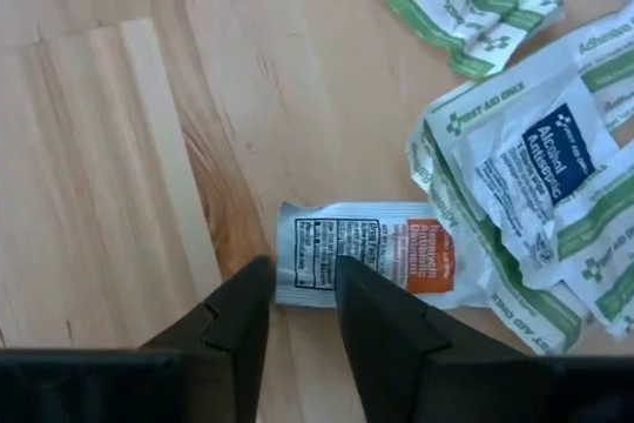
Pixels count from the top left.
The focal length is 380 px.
Question: Measure the width of the blue label from the image.
Answer: Approx. 13 mm.

Question: What's the distance from my viewpoint to the blue label?
Answer: Approx. 84 mm.

Question: Estimate how far the blue label @ x=553, y=140 lies from the long pale green-white packet @ x=545, y=315 in the physical scene.
Answer: Approx. 40 mm.

